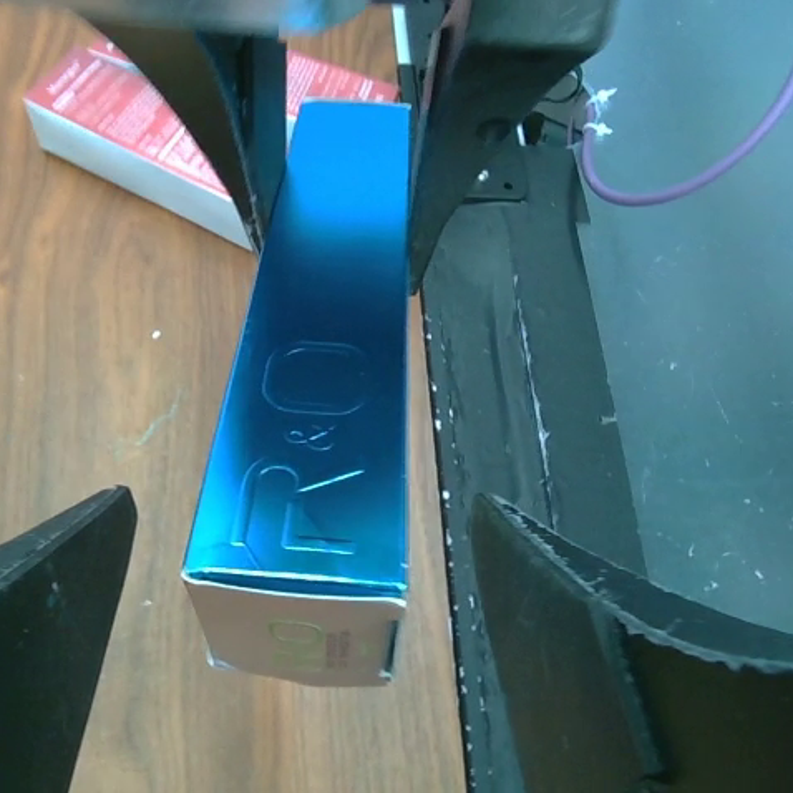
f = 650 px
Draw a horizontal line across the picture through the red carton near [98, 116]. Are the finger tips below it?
Yes.
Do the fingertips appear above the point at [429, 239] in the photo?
No.
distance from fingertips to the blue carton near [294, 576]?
3.7 centimeters.
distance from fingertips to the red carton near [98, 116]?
33.2 centimeters.
